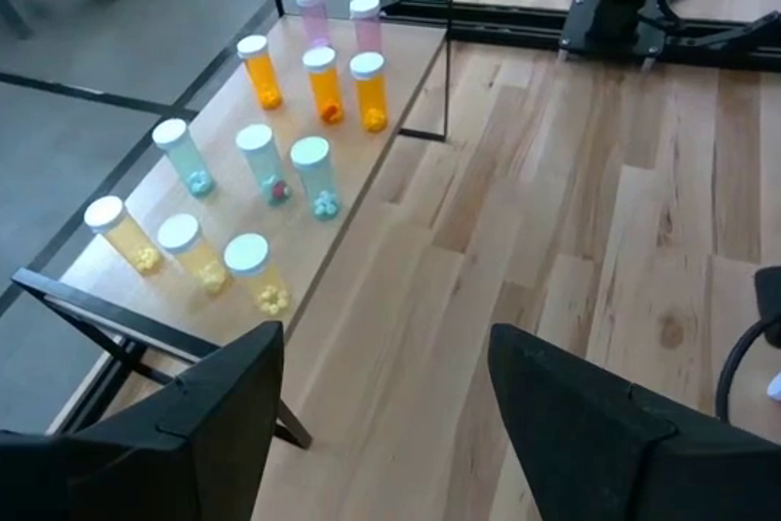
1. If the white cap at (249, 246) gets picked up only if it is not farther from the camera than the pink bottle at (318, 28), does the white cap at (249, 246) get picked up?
yes
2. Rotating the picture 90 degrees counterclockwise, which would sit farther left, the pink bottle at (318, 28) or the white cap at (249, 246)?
the pink bottle
